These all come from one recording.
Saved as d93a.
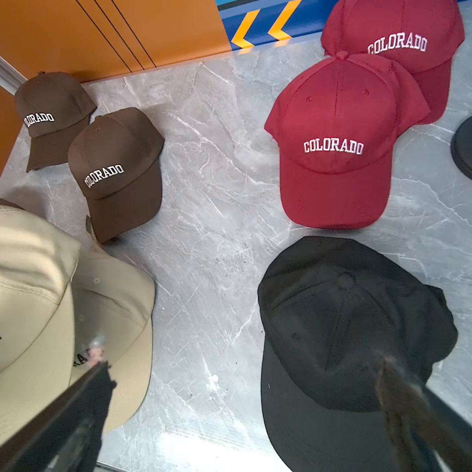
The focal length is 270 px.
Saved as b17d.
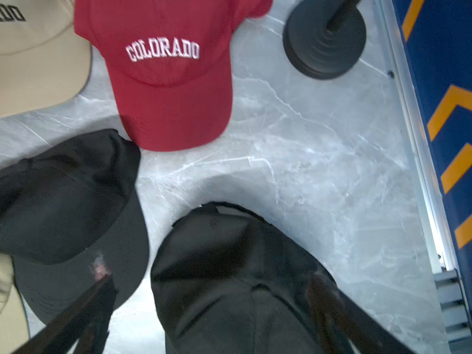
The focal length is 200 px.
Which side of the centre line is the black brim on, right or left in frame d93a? right
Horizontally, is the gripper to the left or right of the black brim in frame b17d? right
